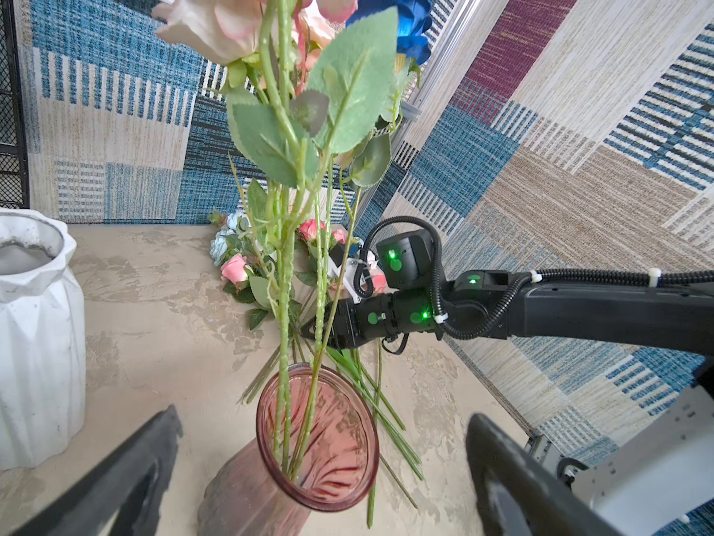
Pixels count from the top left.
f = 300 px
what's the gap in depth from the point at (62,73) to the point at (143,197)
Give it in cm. 17.8 cm
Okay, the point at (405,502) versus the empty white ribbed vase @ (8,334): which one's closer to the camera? the empty white ribbed vase @ (8,334)
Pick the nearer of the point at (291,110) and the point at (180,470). the point at (291,110)
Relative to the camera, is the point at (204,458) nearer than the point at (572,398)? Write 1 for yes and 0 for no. 1
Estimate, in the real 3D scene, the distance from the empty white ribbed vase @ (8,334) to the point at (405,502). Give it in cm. 49.0 cm
